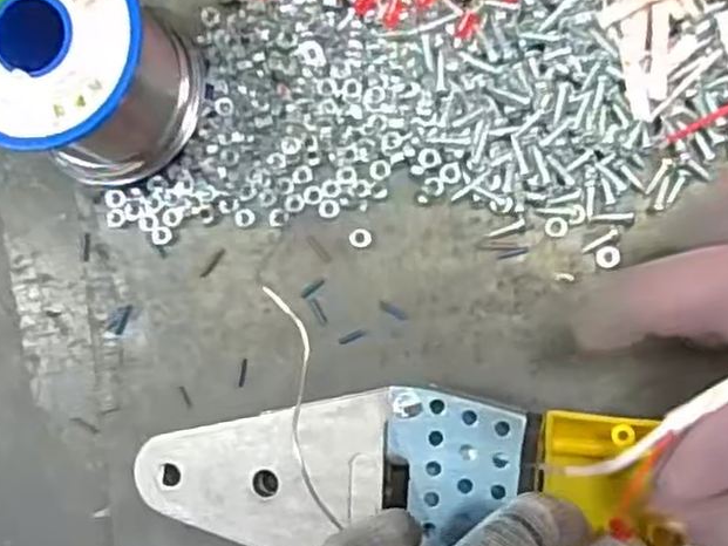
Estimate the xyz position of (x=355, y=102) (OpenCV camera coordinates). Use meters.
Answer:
(-0.003, -0.058, 0.297)

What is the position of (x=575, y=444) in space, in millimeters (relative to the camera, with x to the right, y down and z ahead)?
(70, 57, 269)

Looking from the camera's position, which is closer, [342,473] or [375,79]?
[342,473]

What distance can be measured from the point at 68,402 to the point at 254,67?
14.1cm

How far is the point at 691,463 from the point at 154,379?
0.191m

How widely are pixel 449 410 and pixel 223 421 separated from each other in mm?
83

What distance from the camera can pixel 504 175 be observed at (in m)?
0.287

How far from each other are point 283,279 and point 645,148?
5.22 inches

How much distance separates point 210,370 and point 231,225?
0.175 feet

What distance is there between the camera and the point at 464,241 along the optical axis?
0.293 meters

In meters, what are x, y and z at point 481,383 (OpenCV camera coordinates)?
(0.041, 0.039, 0.284)

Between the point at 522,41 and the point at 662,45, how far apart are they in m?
0.045

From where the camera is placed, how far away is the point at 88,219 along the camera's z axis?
31.8 centimetres

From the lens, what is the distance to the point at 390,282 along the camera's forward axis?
29.7 centimetres

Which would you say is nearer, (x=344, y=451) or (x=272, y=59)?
(x=344, y=451)

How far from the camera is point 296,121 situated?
0.299m

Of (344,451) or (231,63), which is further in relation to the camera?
(231,63)

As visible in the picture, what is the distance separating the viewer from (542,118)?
0.285 meters

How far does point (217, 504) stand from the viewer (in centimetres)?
28.2

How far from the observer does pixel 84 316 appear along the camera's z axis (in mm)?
314

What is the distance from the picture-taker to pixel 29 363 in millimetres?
316
